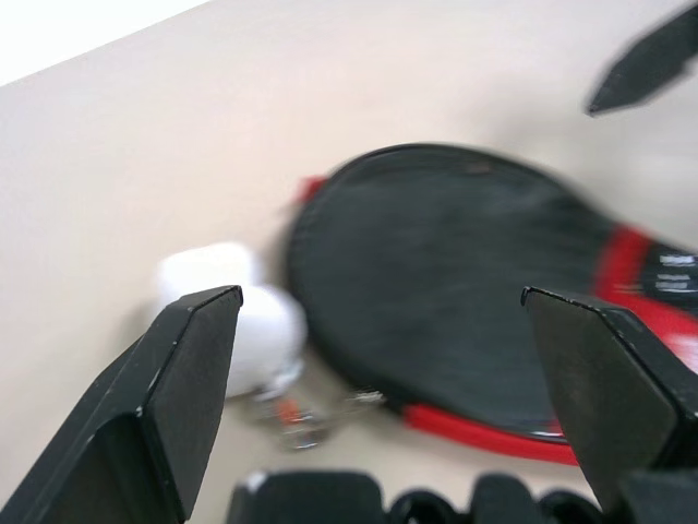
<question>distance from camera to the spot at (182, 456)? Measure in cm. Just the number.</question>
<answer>7</answer>
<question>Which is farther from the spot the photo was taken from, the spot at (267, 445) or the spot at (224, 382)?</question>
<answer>spot at (267, 445)</answer>
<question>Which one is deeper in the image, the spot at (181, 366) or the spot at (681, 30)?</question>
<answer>spot at (681, 30)</answer>
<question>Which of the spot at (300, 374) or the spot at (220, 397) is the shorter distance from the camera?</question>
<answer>spot at (220, 397)</answer>
